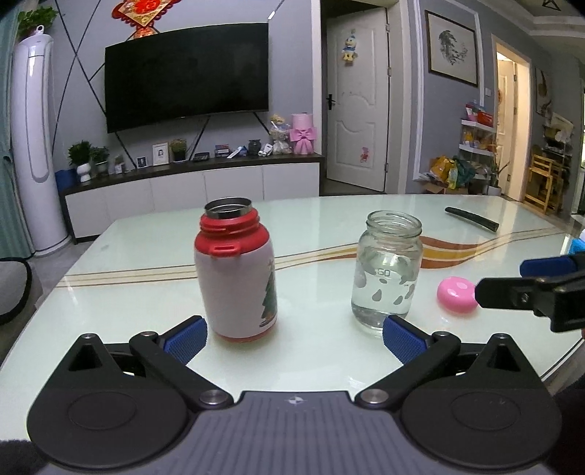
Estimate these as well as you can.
(1) distance camera the bottle at <236, 270>
Solution: 8.8 inches
(2) Give me the depth of the surface at <360, 443>.
Solution: 1.7 inches
(3) How far is the surface at <360, 443> located from the surface at <475, 201>?
Solution: 37.7 inches
(4) Check whether the distance from the camera to the surface at <91, 349> exceeds 1.2 inches. (Y/N)
Solution: Y
(5) The surface at <428, 138> further away than the surface at <475, 201>? (Y/N)
Solution: Y
